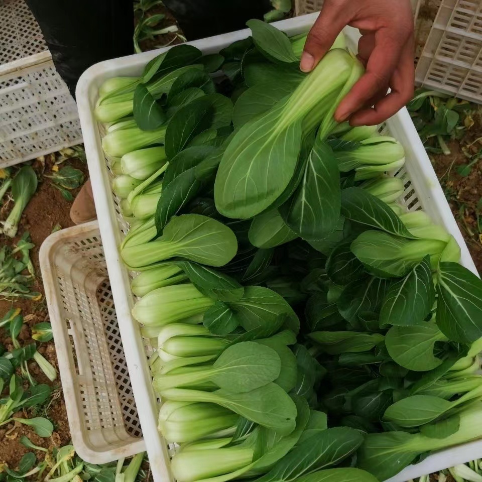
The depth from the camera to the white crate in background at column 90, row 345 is 4.6 feet.
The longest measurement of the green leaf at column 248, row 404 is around 0.6 feet.
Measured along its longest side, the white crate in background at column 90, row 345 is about 1.4 feet.
